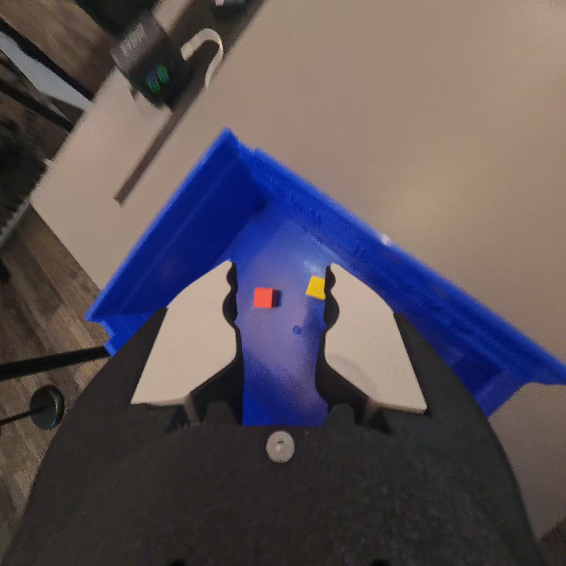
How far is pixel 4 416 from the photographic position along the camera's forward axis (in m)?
1.494

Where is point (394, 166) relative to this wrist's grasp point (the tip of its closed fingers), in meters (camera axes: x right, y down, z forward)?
(0.120, -0.115, 0.111)

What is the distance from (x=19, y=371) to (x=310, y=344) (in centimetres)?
96.2

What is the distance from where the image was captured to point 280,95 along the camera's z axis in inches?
11.79

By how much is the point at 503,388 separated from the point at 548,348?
0.269 feet

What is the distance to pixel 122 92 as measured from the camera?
37.5 centimetres

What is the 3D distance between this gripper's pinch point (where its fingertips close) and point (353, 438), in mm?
103

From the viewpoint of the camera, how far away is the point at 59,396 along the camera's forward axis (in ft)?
4.416

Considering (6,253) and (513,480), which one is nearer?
(513,480)

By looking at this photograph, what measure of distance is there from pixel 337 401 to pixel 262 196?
0.252m

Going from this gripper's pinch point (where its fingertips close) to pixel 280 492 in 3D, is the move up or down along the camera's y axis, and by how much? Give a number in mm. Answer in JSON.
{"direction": "down", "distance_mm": 48}

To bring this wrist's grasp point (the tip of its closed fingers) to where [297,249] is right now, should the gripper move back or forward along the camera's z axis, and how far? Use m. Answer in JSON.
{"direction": "forward", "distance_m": 0.128}

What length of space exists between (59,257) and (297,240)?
1.828 meters

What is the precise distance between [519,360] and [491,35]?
1.045 feet

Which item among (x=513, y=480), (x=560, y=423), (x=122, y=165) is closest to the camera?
(x=513, y=480)

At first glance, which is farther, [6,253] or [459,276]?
[6,253]

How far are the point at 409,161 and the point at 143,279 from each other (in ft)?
0.981

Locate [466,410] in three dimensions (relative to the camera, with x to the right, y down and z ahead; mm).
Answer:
(47, 33, 61)

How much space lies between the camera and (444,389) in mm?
65

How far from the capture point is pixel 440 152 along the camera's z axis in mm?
243

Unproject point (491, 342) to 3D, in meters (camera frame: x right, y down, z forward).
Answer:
(0.139, 0.040, 0.158)

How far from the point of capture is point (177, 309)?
9.0 centimetres

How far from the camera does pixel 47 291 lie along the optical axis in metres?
1.458

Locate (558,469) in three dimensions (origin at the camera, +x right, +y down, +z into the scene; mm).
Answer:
(230, 155, 198)

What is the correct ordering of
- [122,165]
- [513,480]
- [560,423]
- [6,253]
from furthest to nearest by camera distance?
[6,253] > [122,165] > [560,423] > [513,480]

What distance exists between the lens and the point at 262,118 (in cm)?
30.3
